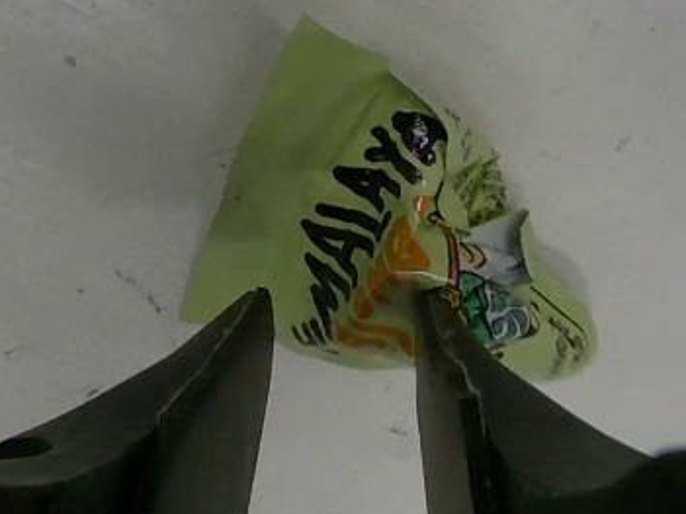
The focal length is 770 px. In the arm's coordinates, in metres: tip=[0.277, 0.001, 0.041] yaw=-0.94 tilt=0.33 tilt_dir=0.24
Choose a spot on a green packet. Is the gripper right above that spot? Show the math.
Green packet: pixel (335, 172)
Where the gripper would land: (341, 305)
Offset right in the image ≈ 0.000 m
Offset up in the image ≈ 0.024 m
Image right, in the arm's axes = (cos(yaw), sin(yaw)) = (cos(-0.94), sin(-0.94)) = (0.590, -0.808)
Image up, in the arm's axes = (-sin(yaw), cos(yaw)) = (0.808, 0.590)
Move = offset right × image right + offset up × image up = 0.000 × (0.590, -0.808) + 0.024 × (0.808, 0.590) = (0.019, 0.014) m
Goal = tip + move = (0.277, 0.001) + (0.019, 0.014) = (0.296, 0.015) m
Distance to move = √(0.019² + 0.014²) = 0.024 m
Lined up (within 0.02 m)? 0.024 ≥ 0.02, so no
